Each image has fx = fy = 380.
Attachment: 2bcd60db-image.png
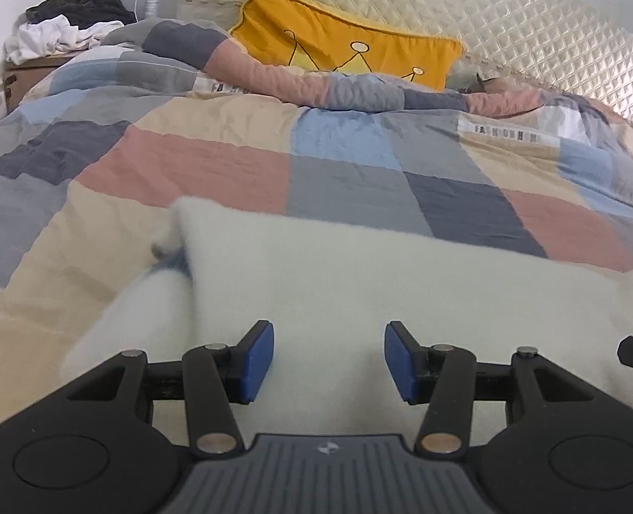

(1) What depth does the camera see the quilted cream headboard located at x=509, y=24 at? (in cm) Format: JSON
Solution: {"result_cm": 93.2}
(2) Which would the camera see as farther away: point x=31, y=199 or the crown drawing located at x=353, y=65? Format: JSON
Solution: {"result": "crown drawing located at x=353, y=65"}
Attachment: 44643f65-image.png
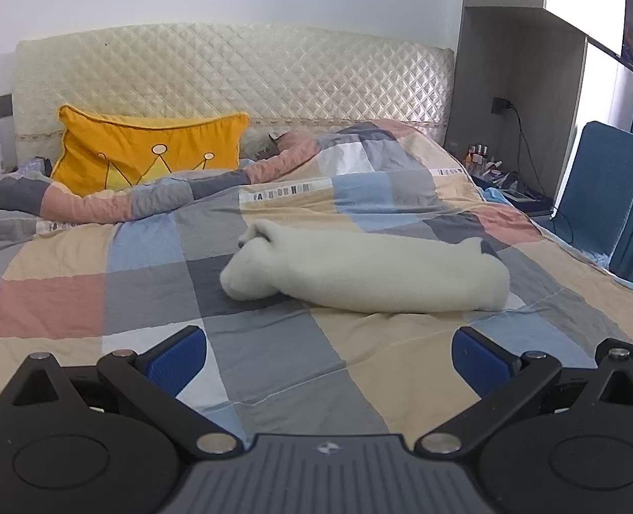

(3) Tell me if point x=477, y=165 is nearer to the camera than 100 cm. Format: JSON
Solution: {"result": false}
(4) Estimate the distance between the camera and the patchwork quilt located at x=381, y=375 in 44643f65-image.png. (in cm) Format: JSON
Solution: {"result_cm": 49.1}
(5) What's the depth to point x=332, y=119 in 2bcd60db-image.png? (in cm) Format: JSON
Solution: {"result_cm": 67.2}
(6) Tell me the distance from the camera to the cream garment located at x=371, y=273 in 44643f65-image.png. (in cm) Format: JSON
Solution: {"result_cm": 60.6}
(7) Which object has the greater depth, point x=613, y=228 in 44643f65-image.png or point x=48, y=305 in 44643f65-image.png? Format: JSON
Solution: {"result": "point x=613, y=228 in 44643f65-image.png"}
